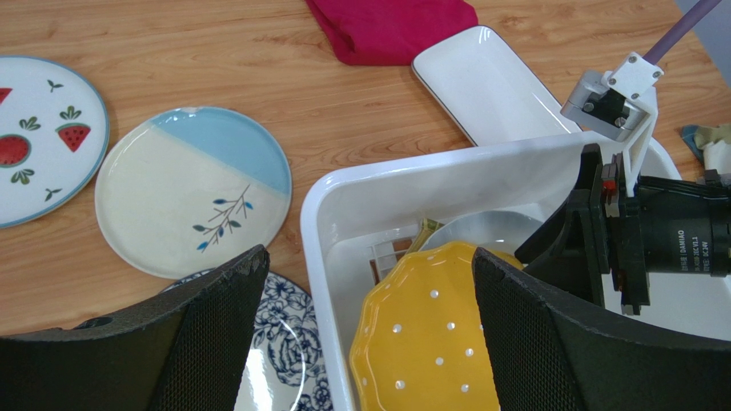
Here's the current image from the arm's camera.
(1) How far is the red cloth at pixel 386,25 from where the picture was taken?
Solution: Around 49.0 centimetres.
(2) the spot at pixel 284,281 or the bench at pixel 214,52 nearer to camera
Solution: Going with the spot at pixel 284,281.
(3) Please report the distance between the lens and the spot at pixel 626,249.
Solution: 22.1 centimetres or so.
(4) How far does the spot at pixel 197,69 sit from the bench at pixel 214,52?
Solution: Estimated: 3.4 centimetres.
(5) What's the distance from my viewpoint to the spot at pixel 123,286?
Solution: Maybe 38.4 centimetres.
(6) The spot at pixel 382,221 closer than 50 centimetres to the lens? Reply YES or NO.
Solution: YES
